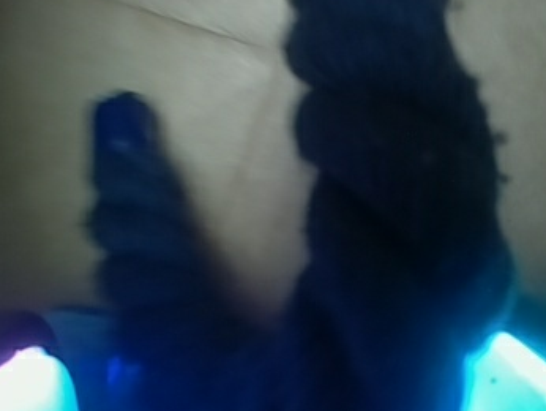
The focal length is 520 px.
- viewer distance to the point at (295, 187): 10.1 centimeters
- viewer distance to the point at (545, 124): 9.8 centimeters
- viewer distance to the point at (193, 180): 10.1 centimeters
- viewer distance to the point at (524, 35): 9.6 centimeters
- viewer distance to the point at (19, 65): 9.9 centimeters
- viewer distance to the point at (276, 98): 9.7 centimeters
